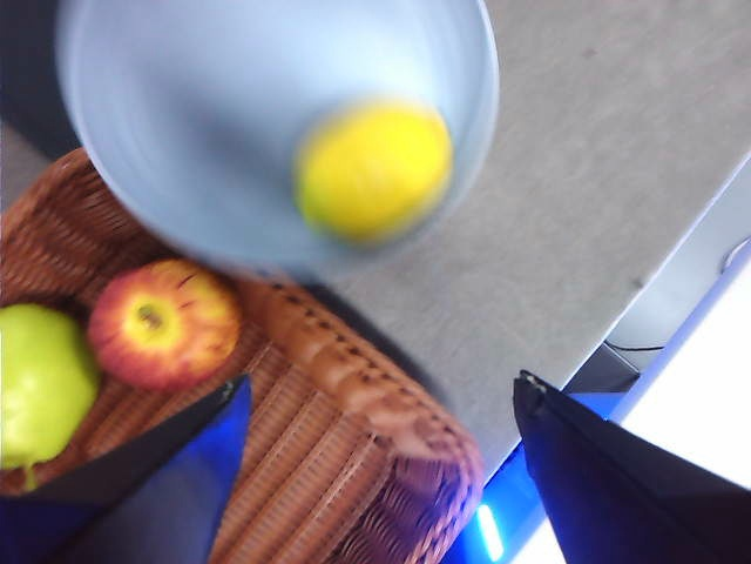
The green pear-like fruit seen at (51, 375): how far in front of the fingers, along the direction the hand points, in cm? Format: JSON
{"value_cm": 12.9}
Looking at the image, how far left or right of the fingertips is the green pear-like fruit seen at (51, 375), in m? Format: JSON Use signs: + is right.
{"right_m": -0.173}
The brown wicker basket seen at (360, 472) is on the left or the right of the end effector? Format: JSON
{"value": "left"}
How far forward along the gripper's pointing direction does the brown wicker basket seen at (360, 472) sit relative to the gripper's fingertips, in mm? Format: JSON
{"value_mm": 152}
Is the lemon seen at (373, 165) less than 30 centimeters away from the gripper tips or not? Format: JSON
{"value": true}
